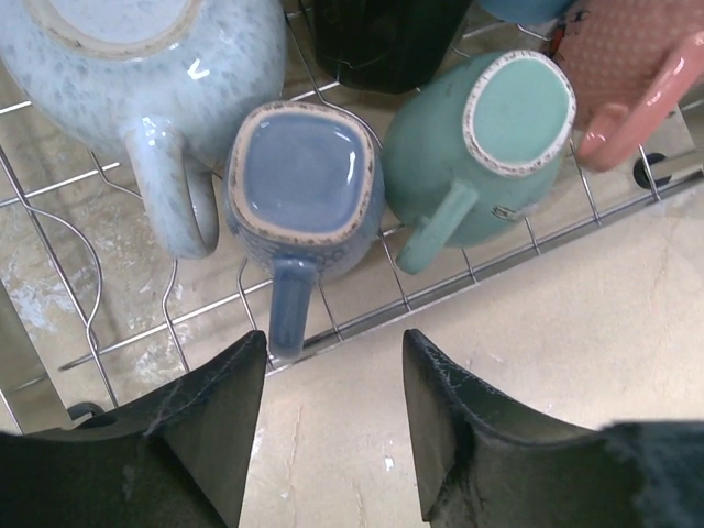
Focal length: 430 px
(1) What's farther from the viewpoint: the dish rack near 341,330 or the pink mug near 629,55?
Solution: dish rack
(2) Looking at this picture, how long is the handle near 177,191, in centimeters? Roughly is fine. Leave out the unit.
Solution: 5
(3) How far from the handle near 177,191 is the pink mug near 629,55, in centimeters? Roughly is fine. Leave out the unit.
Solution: 18
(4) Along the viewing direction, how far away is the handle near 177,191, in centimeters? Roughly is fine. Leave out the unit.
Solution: 15
